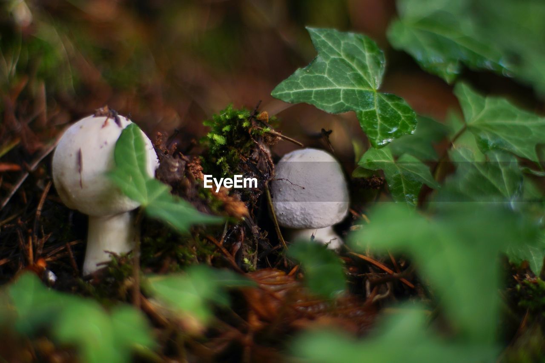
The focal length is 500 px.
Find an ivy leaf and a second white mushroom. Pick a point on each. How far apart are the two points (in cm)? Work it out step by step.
Ivy leaf: at (453, 254), depth ≈ 11.3 cm
Second white mushroom: at (311, 195), depth ≈ 17.6 cm
Offset across the image ≈ 3.0 cm
Depth offset = 17.6 − 11.3 = 6.3 cm
Distance = √(offset across the image² + depth offset²) = √(3.0² + 6.3²) = 7.0 cm
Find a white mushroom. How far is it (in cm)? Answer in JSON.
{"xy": [96, 186], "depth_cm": 14.9}
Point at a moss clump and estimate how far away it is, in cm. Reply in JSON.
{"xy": [229, 139], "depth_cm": 17.5}
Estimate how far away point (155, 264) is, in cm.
15.4
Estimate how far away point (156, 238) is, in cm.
15.9
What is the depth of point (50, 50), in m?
0.246
